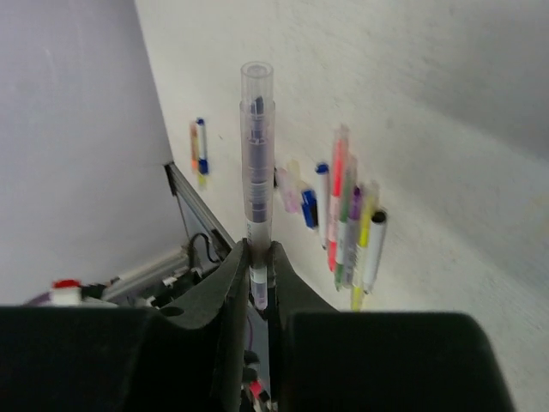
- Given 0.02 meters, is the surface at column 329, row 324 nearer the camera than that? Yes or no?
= No
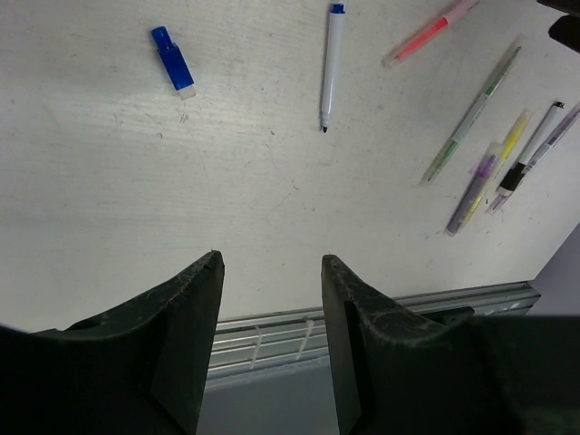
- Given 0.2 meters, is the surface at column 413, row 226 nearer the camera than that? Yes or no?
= No
